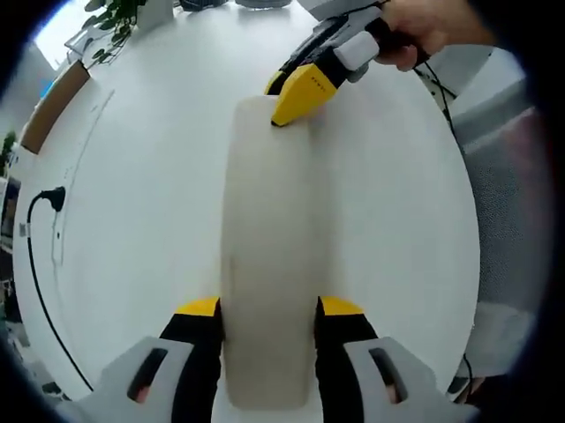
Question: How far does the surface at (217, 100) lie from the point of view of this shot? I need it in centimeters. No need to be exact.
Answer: The depth is 16 centimeters.

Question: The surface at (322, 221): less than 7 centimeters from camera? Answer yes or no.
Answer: No

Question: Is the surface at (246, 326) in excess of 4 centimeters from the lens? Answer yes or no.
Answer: Yes

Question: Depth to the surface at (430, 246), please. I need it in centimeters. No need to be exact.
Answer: It's roughly 13 centimeters from the lens.

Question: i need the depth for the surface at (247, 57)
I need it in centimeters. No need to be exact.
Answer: 18 centimeters or so.

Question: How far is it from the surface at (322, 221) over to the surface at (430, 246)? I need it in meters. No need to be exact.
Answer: They're about 0.12 meters apart.

